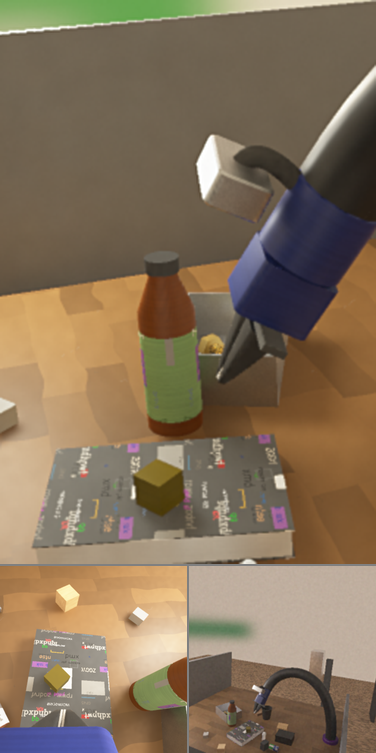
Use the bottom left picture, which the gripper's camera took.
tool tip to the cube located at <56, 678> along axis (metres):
0.08
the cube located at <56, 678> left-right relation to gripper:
left
